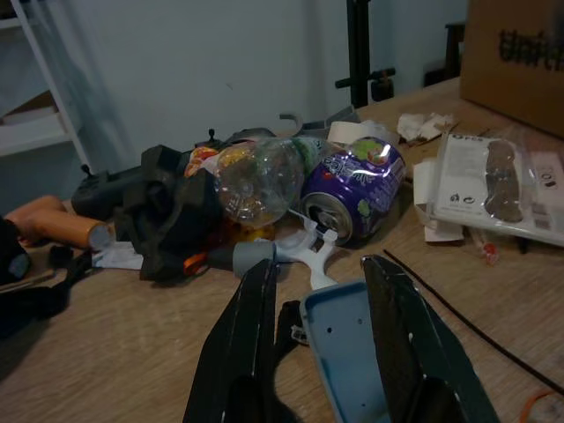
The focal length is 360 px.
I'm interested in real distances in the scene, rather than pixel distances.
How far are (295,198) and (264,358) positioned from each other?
20.7cm

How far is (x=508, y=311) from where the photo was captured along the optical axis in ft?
0.688

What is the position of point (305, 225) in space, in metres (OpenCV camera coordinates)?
(0.016, 0.011, 0.284)

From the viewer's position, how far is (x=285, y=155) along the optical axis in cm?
26.9

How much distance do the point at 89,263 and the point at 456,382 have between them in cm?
31.6

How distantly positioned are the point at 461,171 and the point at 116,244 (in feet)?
0.996

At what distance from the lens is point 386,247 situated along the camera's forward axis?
276mm

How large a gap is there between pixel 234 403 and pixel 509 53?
1.609 feet

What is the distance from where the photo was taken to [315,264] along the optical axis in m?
0.266

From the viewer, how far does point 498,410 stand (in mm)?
166

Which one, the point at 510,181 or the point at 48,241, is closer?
the point at 510,181

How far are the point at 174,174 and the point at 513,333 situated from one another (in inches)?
9.84

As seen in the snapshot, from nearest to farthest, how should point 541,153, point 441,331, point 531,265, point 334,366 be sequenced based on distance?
point 441,331, point 334,366, point 531,265, point 541,153

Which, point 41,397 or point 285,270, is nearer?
point 41,397

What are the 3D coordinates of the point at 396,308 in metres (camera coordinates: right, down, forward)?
(0.025, 0.022, 0.081)

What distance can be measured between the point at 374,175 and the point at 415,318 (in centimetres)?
22.5

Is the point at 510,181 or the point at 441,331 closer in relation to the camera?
the point at 441,331

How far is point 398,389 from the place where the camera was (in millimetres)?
77

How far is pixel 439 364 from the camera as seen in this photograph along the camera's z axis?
67 mm

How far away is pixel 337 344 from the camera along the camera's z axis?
19.8cm

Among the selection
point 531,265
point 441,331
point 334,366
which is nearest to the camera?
point 441,331

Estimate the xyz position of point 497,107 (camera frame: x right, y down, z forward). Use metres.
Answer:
(0.269, -0.131, 0.452)

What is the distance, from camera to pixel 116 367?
0.218 m
